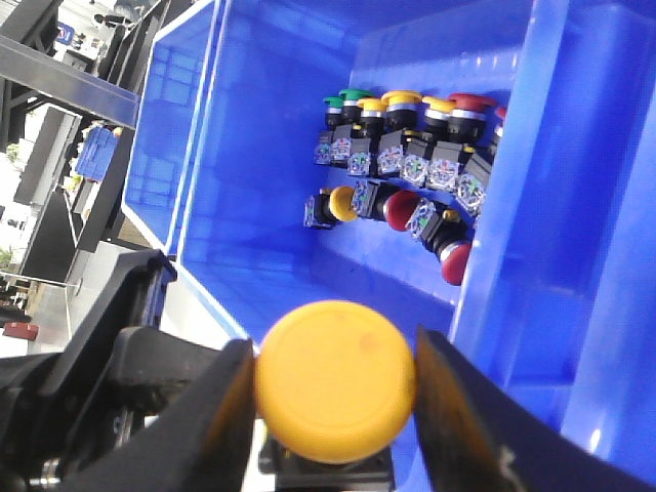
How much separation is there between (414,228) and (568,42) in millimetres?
220

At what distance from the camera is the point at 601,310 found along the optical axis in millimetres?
142

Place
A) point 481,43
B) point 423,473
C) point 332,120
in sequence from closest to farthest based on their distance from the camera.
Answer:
point 423,473
point 481,43
point 332,120

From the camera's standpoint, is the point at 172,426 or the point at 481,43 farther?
the point at 481,43

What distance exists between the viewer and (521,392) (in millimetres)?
199

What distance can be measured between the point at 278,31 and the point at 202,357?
0.44m

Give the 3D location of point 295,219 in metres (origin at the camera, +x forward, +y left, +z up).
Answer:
(0.569, 0.042, 0.017)

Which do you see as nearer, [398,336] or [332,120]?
[398,336]

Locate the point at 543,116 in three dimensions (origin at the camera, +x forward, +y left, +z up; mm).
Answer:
(181, -76, 42)

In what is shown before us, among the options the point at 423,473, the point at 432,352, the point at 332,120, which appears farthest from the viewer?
the point at 332,120

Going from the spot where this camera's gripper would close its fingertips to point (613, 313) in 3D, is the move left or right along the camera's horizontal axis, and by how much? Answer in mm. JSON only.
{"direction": "right", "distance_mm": 77}

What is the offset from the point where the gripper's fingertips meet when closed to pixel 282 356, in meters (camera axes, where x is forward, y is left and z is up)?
(-0.015, 0.011, 0.007)

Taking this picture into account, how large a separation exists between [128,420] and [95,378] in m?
0.02

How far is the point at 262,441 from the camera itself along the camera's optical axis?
112mm

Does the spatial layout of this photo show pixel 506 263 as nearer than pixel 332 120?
Yes

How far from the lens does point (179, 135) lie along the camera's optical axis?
825 millimetres

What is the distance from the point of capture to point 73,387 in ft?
0.47

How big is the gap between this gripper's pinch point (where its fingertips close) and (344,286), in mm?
398

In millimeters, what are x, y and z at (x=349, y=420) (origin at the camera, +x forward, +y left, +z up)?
(97, -3, -36)

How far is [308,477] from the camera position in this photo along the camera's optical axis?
0.11 m

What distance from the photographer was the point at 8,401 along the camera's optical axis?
0.418ft

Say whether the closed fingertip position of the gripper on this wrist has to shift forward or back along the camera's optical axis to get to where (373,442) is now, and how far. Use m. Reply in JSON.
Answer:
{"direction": "back", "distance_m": 0.020}

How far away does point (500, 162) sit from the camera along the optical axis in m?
0.19

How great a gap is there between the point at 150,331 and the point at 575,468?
0.421 feet

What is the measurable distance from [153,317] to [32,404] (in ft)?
0.17

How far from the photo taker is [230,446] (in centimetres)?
8.8

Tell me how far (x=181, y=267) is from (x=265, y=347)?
42.5 centimetres
